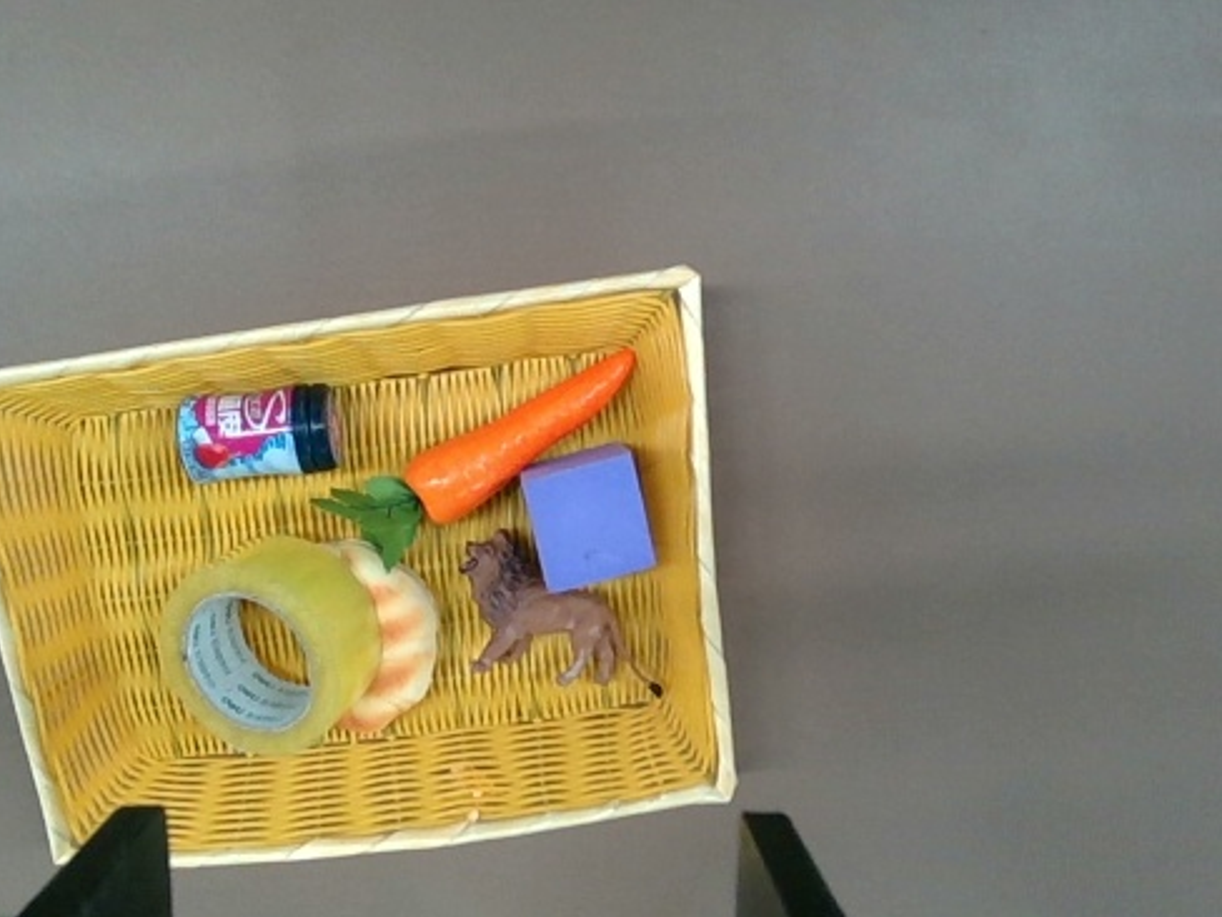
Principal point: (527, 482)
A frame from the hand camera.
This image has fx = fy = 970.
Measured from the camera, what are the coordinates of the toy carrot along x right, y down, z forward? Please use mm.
[-35, -5, 522]

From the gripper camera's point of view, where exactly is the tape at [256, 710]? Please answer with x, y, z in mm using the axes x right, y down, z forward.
[-151, 127, 541]

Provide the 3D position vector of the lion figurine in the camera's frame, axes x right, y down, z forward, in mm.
[-8, 65, 545]

